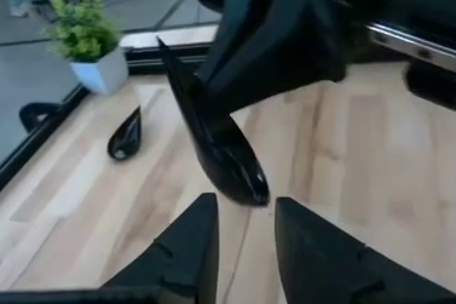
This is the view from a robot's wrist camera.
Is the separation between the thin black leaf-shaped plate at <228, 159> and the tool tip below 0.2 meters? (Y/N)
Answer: Y
